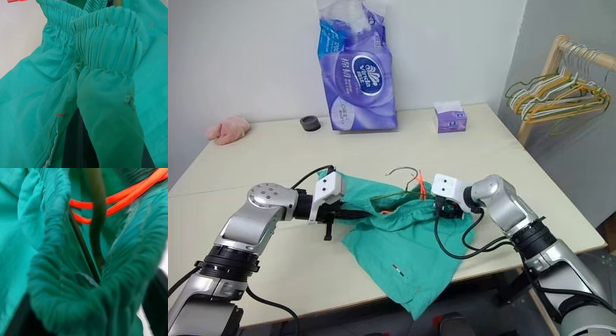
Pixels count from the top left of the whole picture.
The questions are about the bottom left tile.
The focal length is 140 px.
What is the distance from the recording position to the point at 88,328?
0.203 feet

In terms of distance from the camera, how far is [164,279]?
0.069m

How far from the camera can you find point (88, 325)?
6.2 cm

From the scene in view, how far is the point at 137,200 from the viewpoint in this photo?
0.086 meters

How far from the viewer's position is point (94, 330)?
0.063m

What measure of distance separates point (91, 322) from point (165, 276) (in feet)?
0.143

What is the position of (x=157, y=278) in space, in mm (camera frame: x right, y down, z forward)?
(38, 13, 69)

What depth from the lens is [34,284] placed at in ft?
0.238

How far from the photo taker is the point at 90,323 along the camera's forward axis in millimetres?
63

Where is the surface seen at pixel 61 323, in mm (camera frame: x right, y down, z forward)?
(-10, 31, 59)

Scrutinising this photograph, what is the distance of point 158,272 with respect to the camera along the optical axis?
0.071 meters

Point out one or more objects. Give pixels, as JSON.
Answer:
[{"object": "orange cord", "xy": [121, 201]}]
